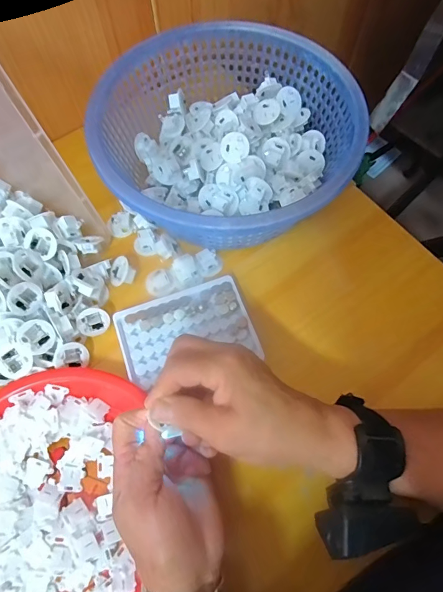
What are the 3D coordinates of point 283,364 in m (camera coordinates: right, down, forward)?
(0.063, 0.070, 0.388)

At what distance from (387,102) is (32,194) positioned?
15.31 inches

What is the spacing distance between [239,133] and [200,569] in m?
0.40

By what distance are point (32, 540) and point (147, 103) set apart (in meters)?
0.46

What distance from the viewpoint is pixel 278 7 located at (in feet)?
1.90

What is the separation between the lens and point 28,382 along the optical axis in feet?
1.18

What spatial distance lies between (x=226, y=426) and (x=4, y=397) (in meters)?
0.23

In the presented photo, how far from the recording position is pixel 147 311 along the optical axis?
15.43 inches

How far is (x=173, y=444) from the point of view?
0.31m

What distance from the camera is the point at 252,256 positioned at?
17.30 inches

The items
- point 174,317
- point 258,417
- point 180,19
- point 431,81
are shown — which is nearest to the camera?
point 258,417

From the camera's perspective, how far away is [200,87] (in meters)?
0.48

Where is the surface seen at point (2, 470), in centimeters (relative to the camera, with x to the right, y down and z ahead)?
(-19.2, 15.3, 33.6)

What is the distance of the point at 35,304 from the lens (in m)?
0.38

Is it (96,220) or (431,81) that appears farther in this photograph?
(431,81)

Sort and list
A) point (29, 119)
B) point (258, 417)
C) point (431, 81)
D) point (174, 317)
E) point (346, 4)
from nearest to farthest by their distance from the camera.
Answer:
point (258, 417) < point (29, 119) < point (174, 317) < point (346, 4) < point (431, 81)

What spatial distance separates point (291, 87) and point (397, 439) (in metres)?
0.40

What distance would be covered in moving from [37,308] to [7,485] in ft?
0.52

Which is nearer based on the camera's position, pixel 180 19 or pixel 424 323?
pixel 424 323

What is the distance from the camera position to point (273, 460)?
0.25 meters

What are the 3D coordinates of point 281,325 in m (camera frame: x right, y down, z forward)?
(0.064, 0.031, 0.406)

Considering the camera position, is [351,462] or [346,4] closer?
[351,462]

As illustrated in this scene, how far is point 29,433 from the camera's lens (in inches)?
13.58
